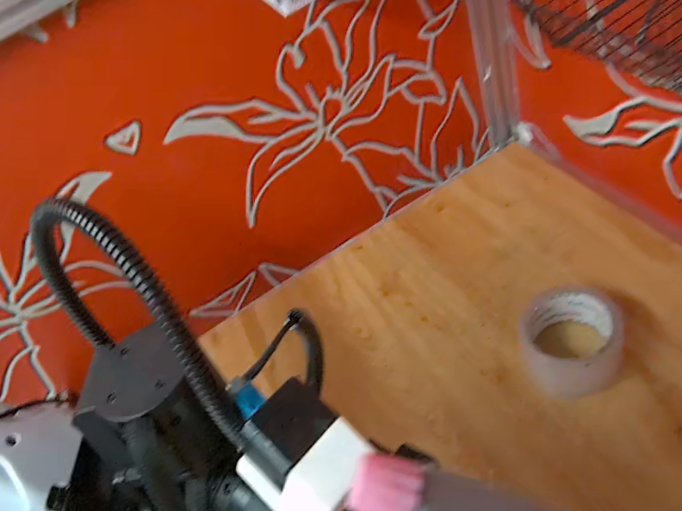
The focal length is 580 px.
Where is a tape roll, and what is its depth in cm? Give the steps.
Position in the image: (585, 374)
Edge pixels: (572, 288), (572, 397)
Span in the image = 397 - 288 = 109 px
Real span ~ 10.3 cm
Distance from the camera = focal length * real span / span in the image = 580 * 10.3 / 109 = 54.8 cm
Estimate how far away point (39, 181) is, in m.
0.66
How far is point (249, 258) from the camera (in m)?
0.83
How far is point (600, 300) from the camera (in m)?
0.56
